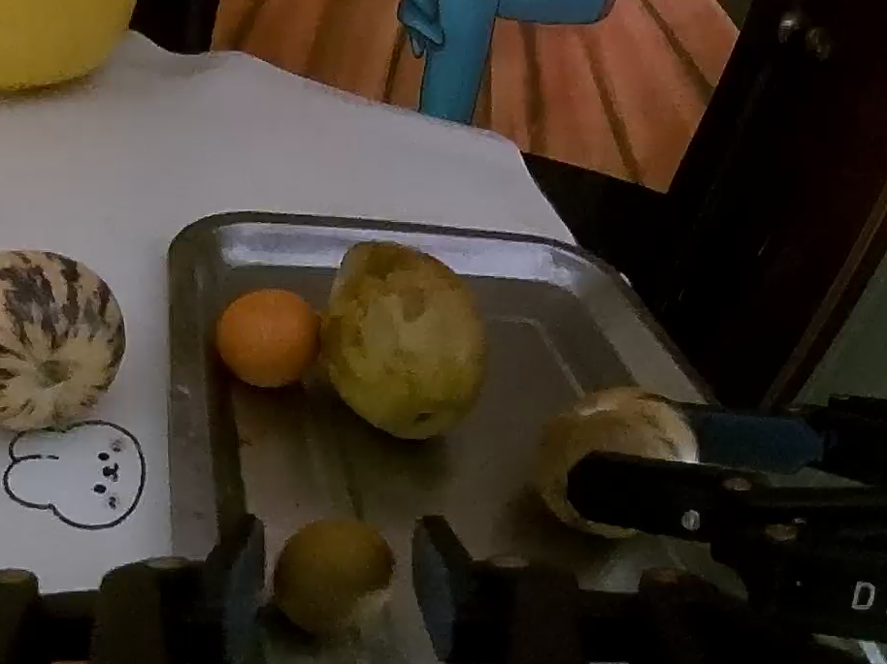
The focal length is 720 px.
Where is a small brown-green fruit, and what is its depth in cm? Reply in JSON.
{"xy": [334, 574], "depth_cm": 15.6}
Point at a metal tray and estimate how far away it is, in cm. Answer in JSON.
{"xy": [536, 259], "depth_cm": 33.3}
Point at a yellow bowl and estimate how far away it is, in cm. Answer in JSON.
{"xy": [7, 2], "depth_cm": 32.0}
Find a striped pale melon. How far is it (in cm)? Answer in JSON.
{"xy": [613, 438], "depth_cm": 19.0}
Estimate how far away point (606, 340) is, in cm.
30.4
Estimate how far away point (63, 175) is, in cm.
32.0
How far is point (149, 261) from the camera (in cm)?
28.0
